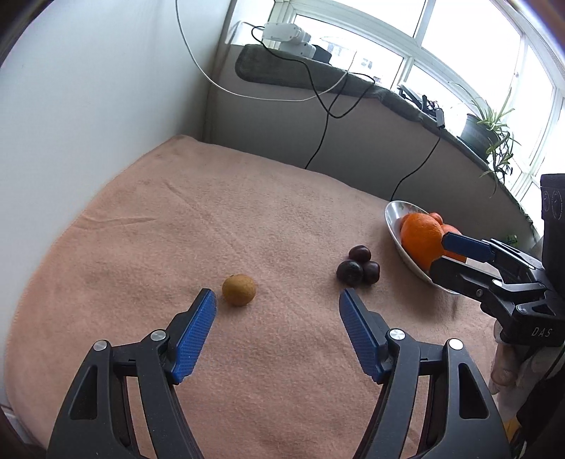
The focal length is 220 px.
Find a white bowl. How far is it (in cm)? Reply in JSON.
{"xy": [397, 209], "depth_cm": 30.7}
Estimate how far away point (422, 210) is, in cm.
32.3
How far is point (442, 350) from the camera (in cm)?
6.2
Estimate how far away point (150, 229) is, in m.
0.189
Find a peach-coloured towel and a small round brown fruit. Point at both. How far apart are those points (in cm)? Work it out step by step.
Peach-coloured towel: pixel (277, 385), depth ~ 12.7 cm
Small round brown fruit: pixel (238, 289), depth ~ 15.4 cm
Offset in the image plane ~ 7.2 cm
Depth offset = 15.4 - 12.7 = 2.7 cm
Straight-line distance = sqrt(offset in the image plane**2 + depth offset**2) = sqrt(7.2**2 + 2.7**2) = 7.7 cm
